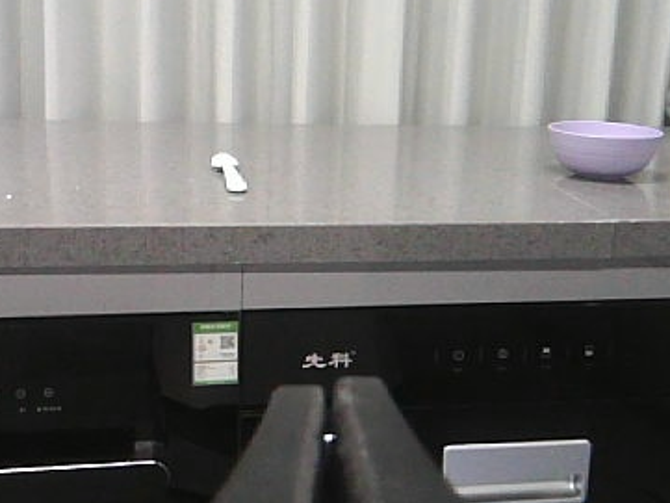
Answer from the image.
> Which sits further from the lens, point column 108, row 477 or point column 349, row 123?
point column 349, row 123
> Which sits further from the lens, point column 342, row 312 or point column 624, row 0?
point column 624, row 0
> Which sits further from the lens, point column 270, row 106 or point column 208, row 338?
point column 270, row 106
> How far away from the viewer does point column 232, row 231 sit (meters)?
0.862
